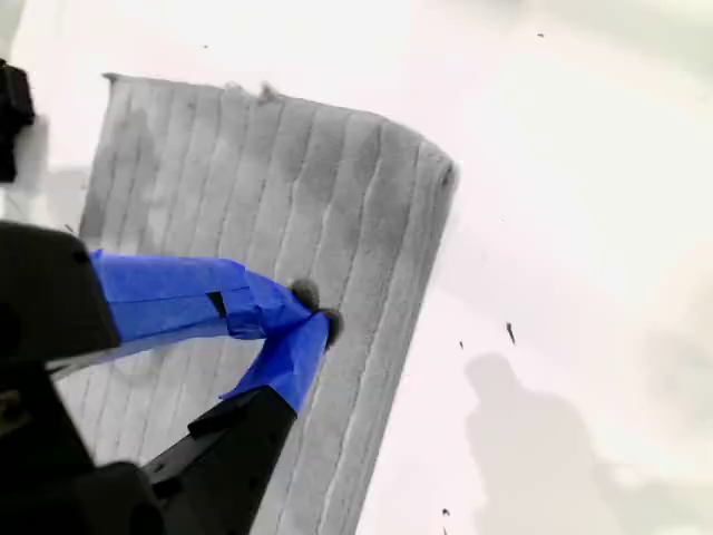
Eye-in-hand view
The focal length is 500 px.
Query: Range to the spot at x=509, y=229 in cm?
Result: Approximately 20.1 centimetres.
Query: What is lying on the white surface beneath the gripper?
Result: A grey striped cloth is lying on the white surface.
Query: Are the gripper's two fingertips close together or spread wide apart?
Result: close together
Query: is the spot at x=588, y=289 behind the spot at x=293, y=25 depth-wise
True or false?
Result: false
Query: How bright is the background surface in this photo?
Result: It is very bright and looks washed out to nearly white.
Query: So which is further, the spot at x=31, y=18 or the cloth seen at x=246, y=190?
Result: I think the spot at x=31, y=18.
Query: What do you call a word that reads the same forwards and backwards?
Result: a palindrome
